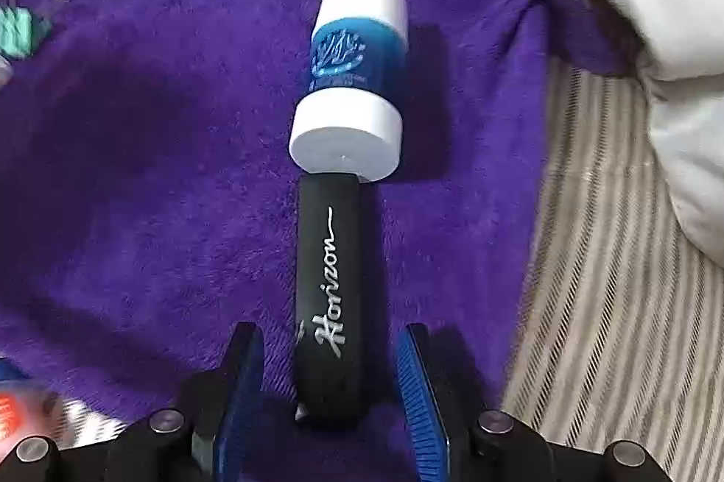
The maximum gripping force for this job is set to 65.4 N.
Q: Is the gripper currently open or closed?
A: The gripper is open.
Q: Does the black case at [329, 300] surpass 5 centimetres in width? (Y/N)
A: N.
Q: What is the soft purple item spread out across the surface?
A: It is a purple cloth that resembles a towel or blanket.
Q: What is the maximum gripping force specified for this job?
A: The maximum gripping force is 65.4 N.
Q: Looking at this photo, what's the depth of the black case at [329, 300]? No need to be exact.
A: 13 centimetres.
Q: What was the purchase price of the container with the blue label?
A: The photo cannot show that.
